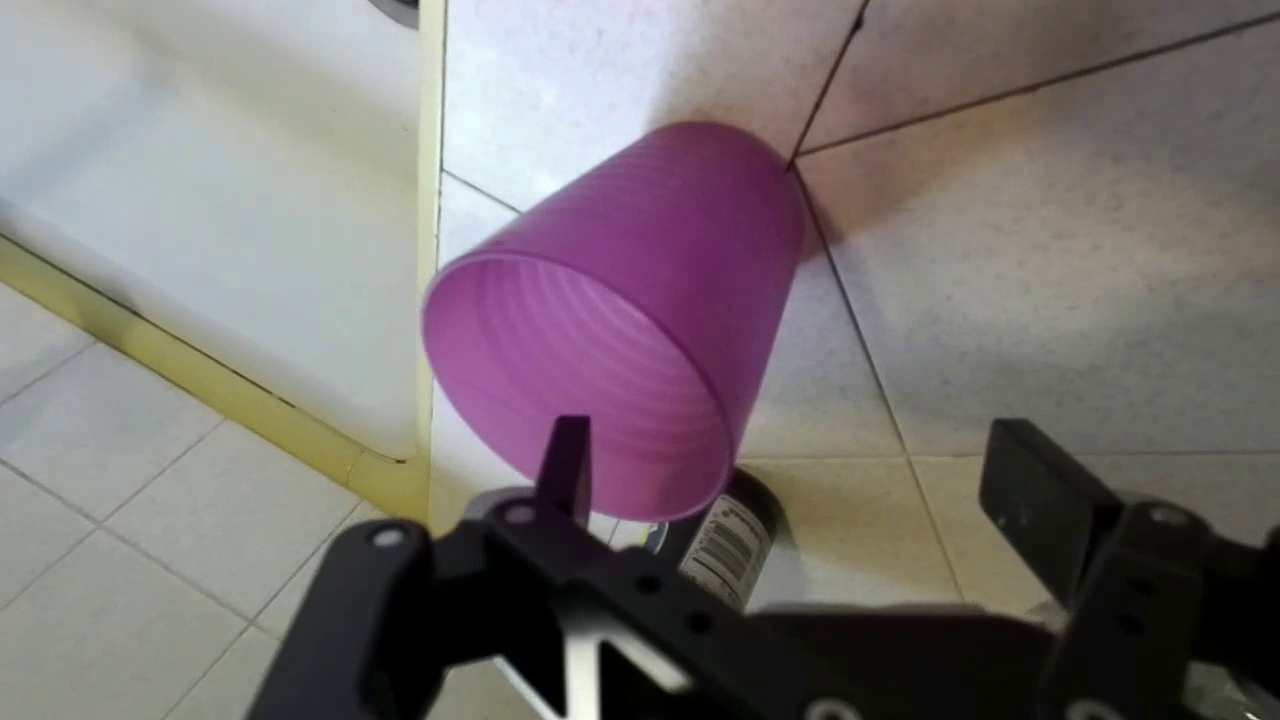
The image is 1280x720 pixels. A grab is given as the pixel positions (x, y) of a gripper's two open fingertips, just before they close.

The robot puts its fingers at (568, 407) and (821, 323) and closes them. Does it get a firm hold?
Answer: Yes

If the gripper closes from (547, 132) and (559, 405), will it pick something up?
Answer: Yes

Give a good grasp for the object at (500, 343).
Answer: [[479, 201], [779, 435]]

